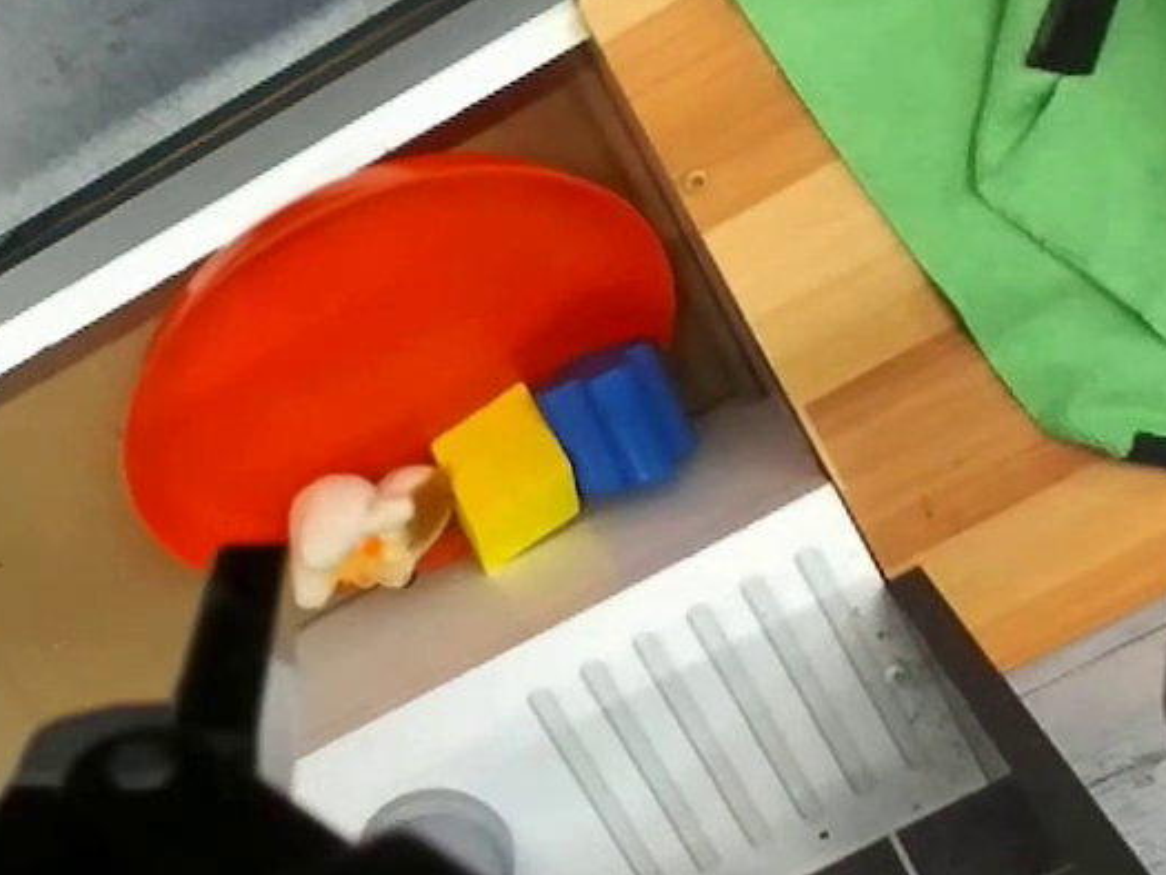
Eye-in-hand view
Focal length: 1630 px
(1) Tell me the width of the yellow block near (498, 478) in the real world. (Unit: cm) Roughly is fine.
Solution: Roughly 4 cm.
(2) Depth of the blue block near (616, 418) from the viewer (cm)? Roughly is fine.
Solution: Somewhere near 53 cm.
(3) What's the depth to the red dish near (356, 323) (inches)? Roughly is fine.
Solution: The red dish near (356, 323) sits about 20 in away.
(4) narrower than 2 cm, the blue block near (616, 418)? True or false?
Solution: False
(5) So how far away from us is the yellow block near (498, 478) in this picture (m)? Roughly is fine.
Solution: Looks like 0.55 m.
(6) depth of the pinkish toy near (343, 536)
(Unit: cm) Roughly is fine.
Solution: Approximately 54 cm.
